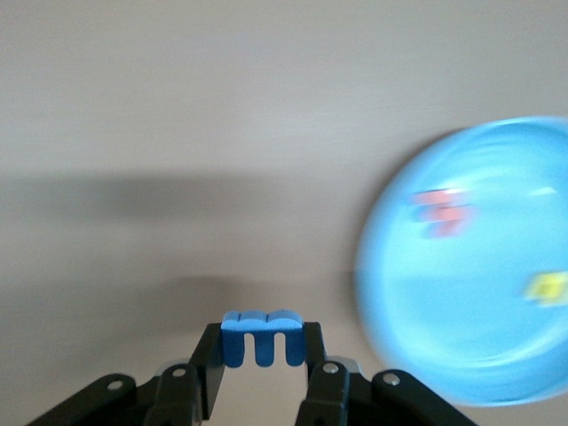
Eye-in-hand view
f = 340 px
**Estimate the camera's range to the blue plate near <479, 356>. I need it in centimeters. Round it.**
25 cm

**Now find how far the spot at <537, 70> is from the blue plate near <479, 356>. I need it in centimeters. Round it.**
20 cm

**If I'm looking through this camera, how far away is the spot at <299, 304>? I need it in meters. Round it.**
0.24 m

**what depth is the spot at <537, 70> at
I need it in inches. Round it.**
9 in

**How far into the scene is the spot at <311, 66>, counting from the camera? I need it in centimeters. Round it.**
22 cm

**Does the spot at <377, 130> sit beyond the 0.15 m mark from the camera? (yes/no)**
yes

